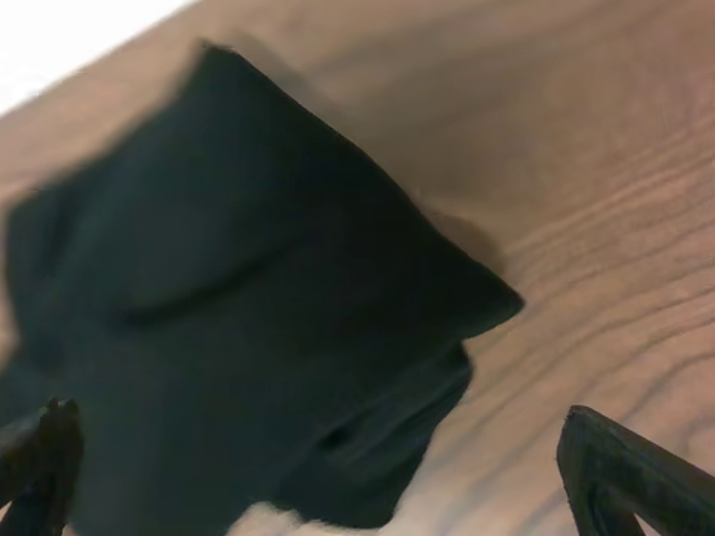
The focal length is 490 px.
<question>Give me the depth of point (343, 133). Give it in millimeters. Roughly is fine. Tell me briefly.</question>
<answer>Around 263 mm.</answer>
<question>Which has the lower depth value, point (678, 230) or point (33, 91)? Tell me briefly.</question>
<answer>Point (678, 230).</answer>
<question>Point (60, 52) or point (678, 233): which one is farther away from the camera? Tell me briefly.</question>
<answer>Point (60, 52) lies farther out.</answer>
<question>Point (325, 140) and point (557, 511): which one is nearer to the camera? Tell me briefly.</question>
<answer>Pretty sure it's point (557, 511).</answer>
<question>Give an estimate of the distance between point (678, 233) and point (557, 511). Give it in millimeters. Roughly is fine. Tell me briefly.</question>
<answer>Around 136 mm.</answer>
